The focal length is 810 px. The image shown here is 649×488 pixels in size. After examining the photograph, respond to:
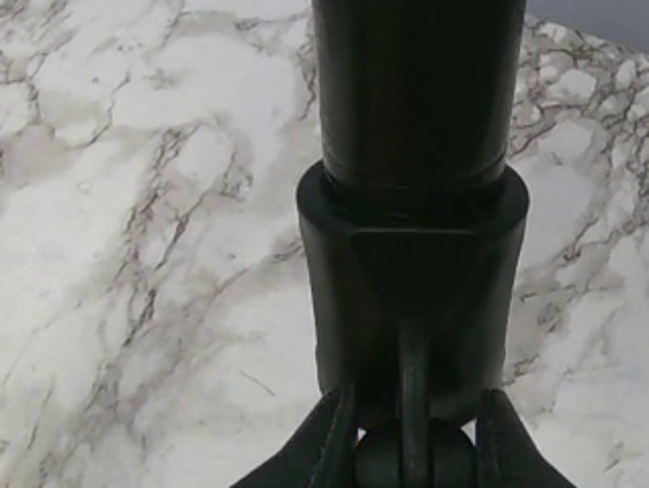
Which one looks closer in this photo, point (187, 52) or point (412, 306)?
point (412, 306)

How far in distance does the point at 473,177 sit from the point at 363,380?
45 millimetres

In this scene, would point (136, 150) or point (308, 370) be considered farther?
point (136, 150)

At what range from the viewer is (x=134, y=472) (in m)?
0.33

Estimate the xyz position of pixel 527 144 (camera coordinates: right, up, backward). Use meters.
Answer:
(0.108, 0.053, -0.422)

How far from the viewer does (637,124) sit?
1.402ft

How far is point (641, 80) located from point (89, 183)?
0.30 metres

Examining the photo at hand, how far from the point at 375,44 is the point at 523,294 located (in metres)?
0.27

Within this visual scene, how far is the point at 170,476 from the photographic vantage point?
0.33 meters

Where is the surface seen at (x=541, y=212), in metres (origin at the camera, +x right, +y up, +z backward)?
(0.109, 0.016, -0.395)

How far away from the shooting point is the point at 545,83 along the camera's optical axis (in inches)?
17.64

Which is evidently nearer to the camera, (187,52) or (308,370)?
(308,370)

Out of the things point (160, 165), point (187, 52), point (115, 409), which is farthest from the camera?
point (187, 52)

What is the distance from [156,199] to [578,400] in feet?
0.73

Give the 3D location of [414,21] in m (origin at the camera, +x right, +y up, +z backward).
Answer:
(0.013, 0.030, -0.112)

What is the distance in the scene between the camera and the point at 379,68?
11.9 cm

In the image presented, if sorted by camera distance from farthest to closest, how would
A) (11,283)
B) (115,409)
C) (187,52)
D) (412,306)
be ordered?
(187,52), (11,283), (115,409), (412,306)

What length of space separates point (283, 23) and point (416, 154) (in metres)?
0.38

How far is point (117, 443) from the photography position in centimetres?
33.8

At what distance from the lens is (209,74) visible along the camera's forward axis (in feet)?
1.51

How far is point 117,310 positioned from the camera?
14.78 inches

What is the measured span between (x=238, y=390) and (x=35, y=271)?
114 millimetres

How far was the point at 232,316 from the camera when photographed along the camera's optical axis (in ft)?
1.22
